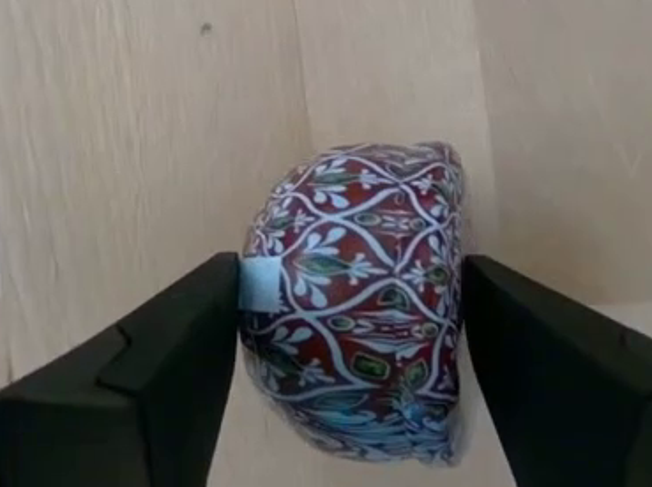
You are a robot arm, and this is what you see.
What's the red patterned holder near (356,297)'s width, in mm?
37 mm.
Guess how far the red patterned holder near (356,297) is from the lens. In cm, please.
9.1 cm.
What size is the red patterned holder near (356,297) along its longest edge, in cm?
5.6 cm.
